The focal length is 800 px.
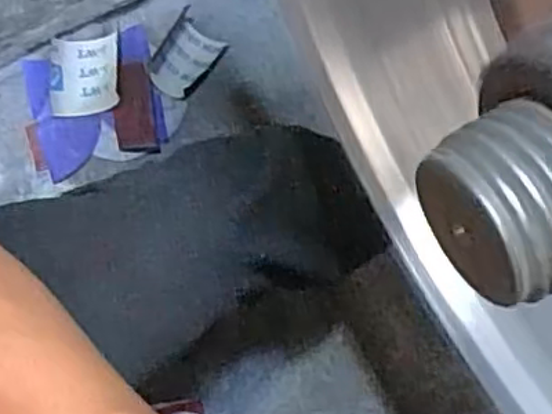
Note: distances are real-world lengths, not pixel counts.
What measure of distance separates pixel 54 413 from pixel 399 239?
0.660ft

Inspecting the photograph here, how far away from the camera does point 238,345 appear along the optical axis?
0.815m

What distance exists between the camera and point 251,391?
0.795 meters

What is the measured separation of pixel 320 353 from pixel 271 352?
0.165 feet

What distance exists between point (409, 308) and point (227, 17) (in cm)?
39.5

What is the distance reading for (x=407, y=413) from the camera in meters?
0.804

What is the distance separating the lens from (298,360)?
80.5cm

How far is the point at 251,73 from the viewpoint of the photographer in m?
0.911

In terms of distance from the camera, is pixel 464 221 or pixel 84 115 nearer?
pixel 464 221

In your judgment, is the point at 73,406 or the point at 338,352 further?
the point at 338,352

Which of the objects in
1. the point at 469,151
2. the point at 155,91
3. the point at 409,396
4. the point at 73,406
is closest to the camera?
the point at 469,151

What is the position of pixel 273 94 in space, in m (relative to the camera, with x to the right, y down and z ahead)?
(-0.003, -0.128, 0.911)

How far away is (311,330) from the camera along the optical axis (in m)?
0.823

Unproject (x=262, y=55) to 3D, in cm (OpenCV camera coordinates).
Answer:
(-1.5, -17.3, 91.5)

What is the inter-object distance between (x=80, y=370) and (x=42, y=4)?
590mm

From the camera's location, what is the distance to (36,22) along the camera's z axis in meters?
0.851

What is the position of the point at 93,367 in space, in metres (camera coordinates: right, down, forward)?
(-0.081, 0.071, 0.349)

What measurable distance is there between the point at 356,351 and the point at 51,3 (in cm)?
48.6

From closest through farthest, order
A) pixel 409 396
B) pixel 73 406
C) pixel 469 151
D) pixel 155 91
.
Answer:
pixel 469 151 → pixel 73 406 → pixel 409 396 → pixel 155 91

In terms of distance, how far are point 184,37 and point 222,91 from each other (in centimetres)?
7.6

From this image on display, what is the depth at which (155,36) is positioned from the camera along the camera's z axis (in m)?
0.921

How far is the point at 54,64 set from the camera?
2.880 feet

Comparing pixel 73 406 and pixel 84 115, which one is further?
pixel 84 115
